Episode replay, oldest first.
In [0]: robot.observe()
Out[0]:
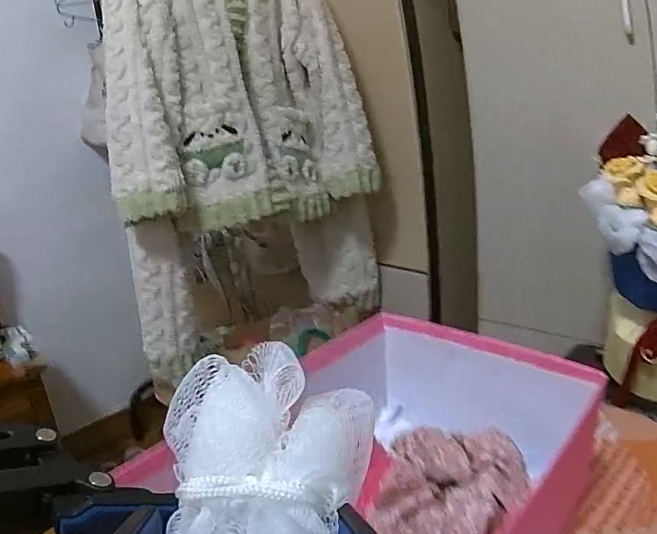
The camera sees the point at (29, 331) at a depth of 1430 mm.
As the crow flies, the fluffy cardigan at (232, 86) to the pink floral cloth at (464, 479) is 886 mm.
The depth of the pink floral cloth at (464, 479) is 325 mm.
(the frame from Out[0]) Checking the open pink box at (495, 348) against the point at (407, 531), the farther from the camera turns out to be the open pink box at (495, 348).
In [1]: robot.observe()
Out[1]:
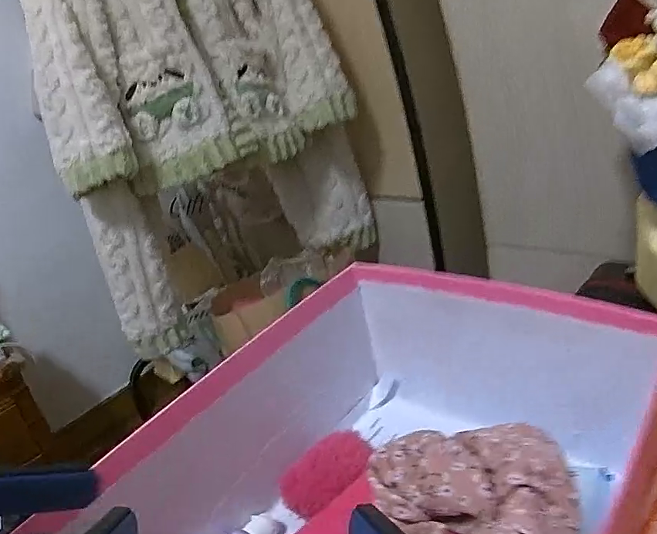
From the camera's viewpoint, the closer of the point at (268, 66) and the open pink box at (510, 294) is the open pink box at (510, 294).
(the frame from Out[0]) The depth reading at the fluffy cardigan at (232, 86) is 1034 mm.
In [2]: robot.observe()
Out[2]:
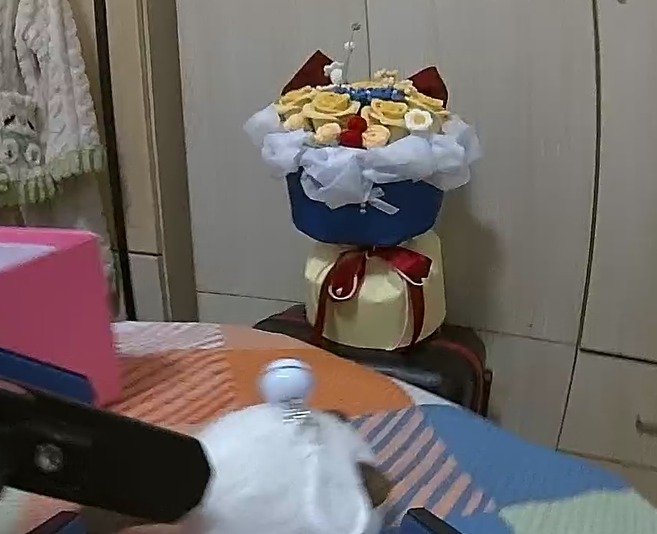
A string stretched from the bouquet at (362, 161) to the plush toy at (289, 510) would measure 501 mm.
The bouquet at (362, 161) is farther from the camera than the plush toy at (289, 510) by 458 mm.
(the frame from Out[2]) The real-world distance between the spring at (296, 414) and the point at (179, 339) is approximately 289 mm.
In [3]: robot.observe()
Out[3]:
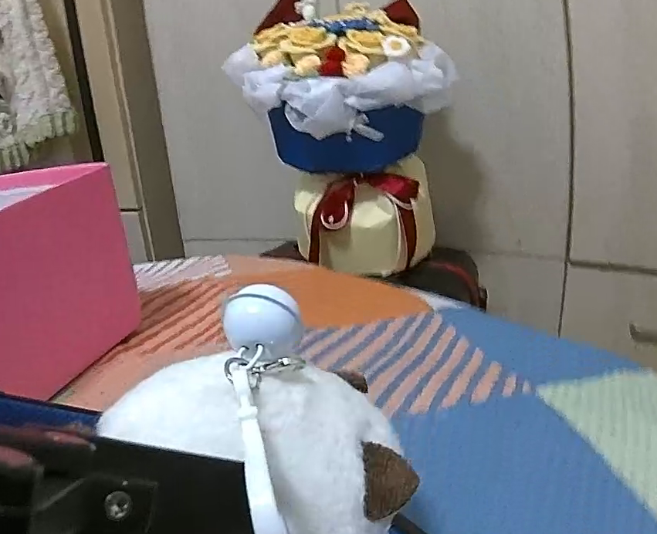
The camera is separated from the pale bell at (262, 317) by 127 mm.
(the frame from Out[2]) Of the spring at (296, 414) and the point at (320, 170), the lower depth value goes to the spring at (296, 414).
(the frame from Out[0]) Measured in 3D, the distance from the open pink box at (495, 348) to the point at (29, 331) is 1383 mm.
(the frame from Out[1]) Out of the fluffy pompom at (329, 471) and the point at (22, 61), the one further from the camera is the point at (22, 61).
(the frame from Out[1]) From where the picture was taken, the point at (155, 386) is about 1617 mm away.
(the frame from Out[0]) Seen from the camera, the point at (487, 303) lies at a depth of 1114 mm.
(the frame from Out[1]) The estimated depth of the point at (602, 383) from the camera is 280 mm.
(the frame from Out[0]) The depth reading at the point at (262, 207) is 1082 mm.
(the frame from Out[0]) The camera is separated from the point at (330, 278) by 1352 mm.
